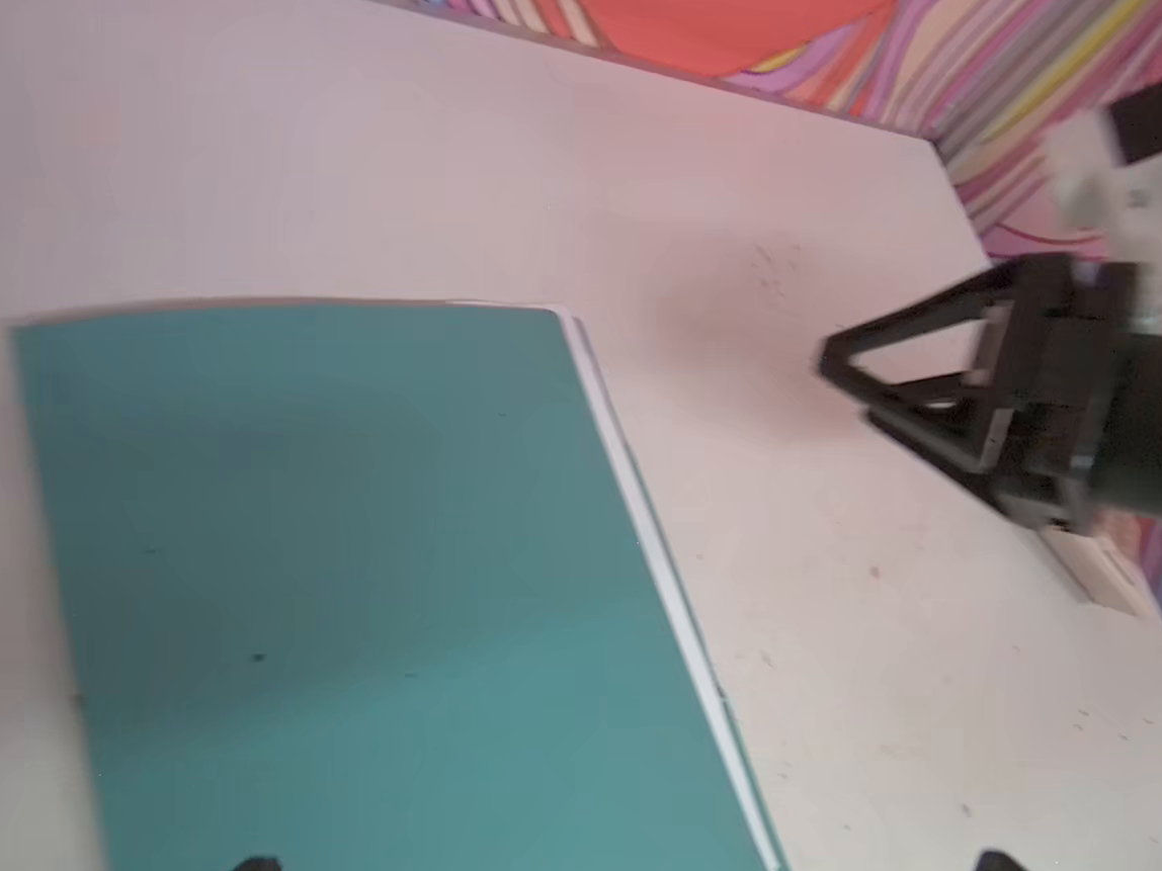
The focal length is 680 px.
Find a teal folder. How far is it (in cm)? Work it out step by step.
Pixel: (395, 675)
Edges: (91, 762), (701, 651)
Size in the image = sqrt((701 - 91)^2 + (762 - 651)^2) = 620 px
Actual size ≈ 24.7 cm
Distance = focal length * actual size / size in the image = 680 * 24.7 / 620 = 27.1 cm
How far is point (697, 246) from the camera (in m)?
0.461
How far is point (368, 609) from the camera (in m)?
0.279
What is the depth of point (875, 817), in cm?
35.7
